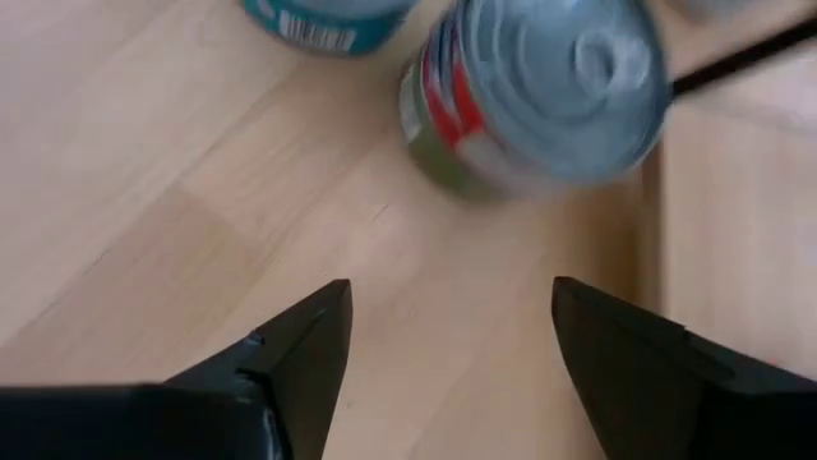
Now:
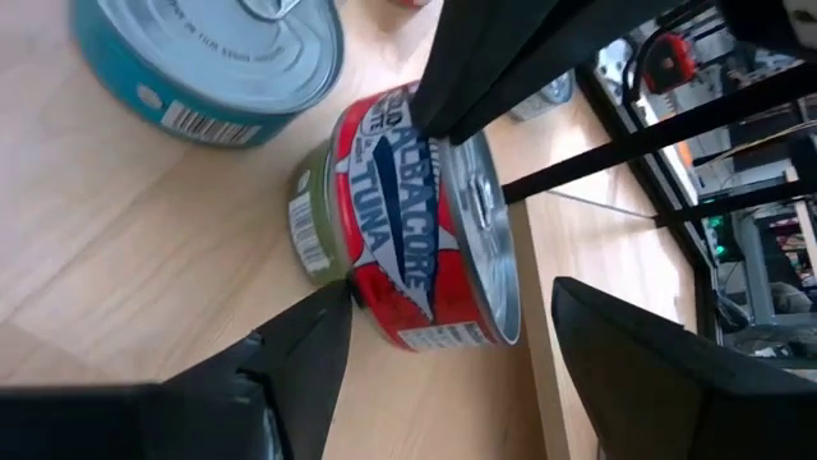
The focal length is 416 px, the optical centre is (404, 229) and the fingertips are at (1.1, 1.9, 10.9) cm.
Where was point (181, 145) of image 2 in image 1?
[298, 54]
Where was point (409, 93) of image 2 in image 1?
out of view
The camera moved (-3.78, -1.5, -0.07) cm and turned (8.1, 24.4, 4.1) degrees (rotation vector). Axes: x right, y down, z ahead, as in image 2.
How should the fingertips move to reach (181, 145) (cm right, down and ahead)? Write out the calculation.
Same point in image 1: (298, 54)
Lens distortion: small
Corrected for the turn = (298, 54) rotated by (-8.1, -24.4, -4.1) degrees = (70, 104)
Parallax in x = 70 - 181 = -111 px
Pixels from centre = 70 - 404 = -334 px
Depth = (focal length * move right - pixels from centre * move ahead) / parallax = (416 * (-3.78) - (-334) * (-0.07)) / (-111) = (-1572.48 - 23.38) / (-111) = -1595.86 / (-111) = 14.4 cm
Right of the camera = (x - centre x) * depth / focal length = (181 - 404) * 14.4 / 416 = -7.7 cm
Down from the camera = (y - centre y) * depth / focal length = (145 - 229) * 14.4 / 416 = -2.9 cm
From the fingertips = (right, down, depth) - fingertips = (-7.7, -2.9, 14.4) - (1.1, 1.9, 10.9) = (-8.8, -4.8, 3.5) cm
Between the fingers? no
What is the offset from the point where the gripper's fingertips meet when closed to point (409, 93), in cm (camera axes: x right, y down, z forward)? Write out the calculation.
Same point in image 1: out of view, so can't triangulate
Estimated depth ~ 10.7 cm
Right of the camera = (x - centre x) * depth / focal length = (409 - 404) * 10.7 / 416 = 0.1 cm
Down from the camera = (y - centre y) * depth / focal length = (93 - 229) * 10.7 / 416 = -3.5 cm
From the fingertips = (right, down, depth) - fingertips = (0.1, -3.5, 10.7) - (1.1, 1.9, 10.9) = (-1.0, -5.4, -0.2) cm
Between the fingers? no
